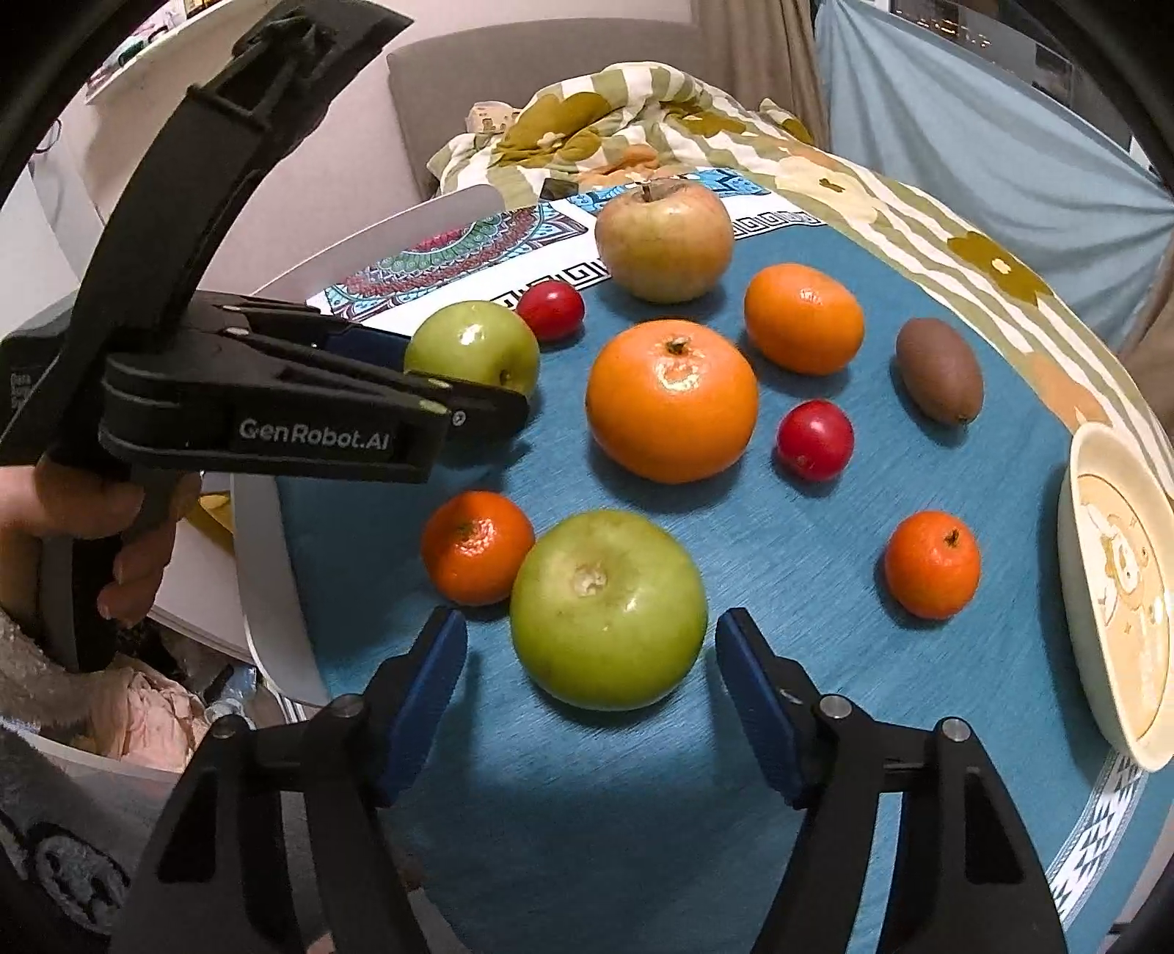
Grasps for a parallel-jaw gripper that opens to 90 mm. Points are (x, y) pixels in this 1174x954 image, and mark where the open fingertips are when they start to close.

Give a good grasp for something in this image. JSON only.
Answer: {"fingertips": [[718, 310], [874, 371]]}

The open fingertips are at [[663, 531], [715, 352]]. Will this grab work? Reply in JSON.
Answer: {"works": true}

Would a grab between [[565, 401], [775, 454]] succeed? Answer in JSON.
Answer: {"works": true}

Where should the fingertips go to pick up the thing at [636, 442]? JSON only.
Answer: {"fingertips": [[558, 408], [781, 437]]}

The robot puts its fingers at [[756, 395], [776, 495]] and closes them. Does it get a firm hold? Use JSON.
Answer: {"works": false, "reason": "slips"}

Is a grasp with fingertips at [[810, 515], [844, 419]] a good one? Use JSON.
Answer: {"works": true}

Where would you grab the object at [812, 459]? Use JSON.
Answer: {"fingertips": [[798, 399], [845, 519]]}

